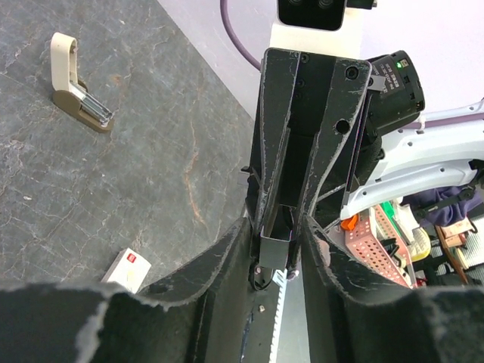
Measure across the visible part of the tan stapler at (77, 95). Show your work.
Actual span ≈ 9.6 cm
Endpoints: (50, 41), (93, 128)
Apparent span = √((93 − 50)² + (128 − 41)²) = 97 px
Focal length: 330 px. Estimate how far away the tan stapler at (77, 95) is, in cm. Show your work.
Depth = focal length × actual span ÷ apparent span = 330 × 9.6 ÷ 97 = 32.7 cm
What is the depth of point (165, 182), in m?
0.425
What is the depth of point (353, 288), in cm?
7.2
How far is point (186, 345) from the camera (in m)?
0.053
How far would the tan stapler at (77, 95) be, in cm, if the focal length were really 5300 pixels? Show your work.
Depth = focal length × actual span ÷ apparent span = 5300 × 9.6 ÷ 97 = 524.5 cm
